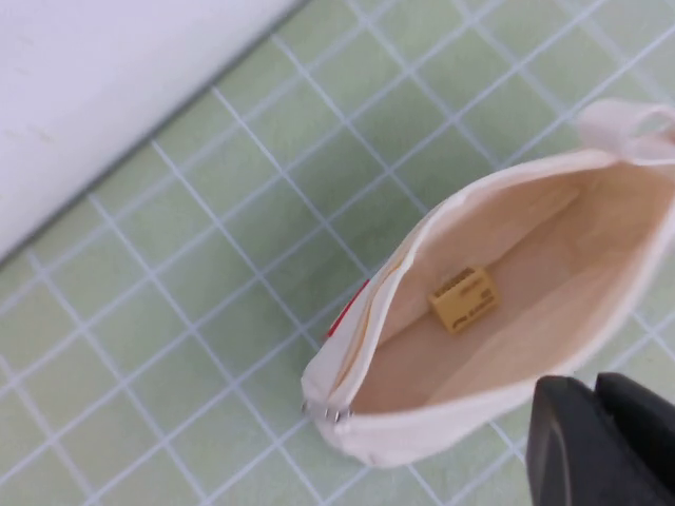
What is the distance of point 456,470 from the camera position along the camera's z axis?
1.159 ft

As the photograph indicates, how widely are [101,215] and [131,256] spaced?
0.109 feet

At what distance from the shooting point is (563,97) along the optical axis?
0.398 m

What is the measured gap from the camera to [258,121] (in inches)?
15.85

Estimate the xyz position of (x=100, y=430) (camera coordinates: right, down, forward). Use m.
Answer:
(-0.134, 0.098, 0.370)

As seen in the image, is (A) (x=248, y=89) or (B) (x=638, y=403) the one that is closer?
(B) (x=638, y=403)

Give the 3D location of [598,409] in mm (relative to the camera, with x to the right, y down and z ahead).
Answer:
(40, 22, 96)

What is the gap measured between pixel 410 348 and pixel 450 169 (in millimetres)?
114

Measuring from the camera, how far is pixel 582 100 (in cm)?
39.8

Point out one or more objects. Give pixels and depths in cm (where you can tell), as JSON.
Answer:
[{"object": "tan-yellow eraser", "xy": [464, 299]}, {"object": "pencil case", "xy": [422, 348], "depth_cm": 36.8}]

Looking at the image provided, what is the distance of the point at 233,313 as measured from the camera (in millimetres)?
379

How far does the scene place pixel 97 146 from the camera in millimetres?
374

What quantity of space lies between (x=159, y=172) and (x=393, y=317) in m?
0.172

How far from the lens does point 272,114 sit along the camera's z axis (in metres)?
0.403

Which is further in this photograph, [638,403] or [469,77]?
[469,77]

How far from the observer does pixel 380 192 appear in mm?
389

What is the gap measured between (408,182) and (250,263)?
108 mm
